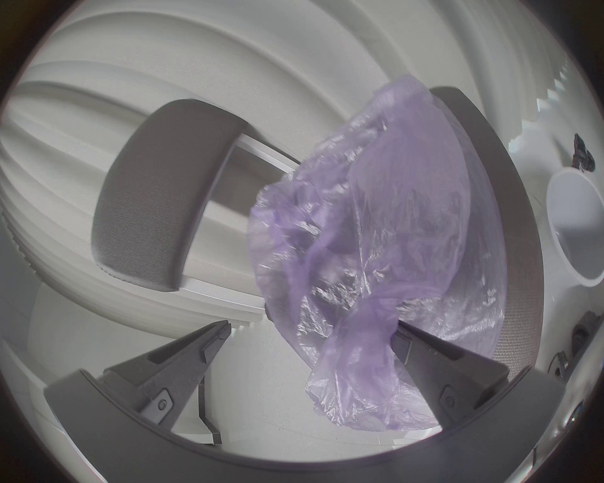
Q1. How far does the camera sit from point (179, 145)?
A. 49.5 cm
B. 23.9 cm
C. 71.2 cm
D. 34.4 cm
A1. B.

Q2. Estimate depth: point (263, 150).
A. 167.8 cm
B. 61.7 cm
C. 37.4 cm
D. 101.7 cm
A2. C.

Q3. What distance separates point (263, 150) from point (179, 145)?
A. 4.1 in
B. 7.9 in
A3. B.

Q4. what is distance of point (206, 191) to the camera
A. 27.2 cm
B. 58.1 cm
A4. A.

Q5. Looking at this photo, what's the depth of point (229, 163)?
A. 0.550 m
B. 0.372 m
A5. B.

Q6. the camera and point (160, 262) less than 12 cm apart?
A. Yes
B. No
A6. B.

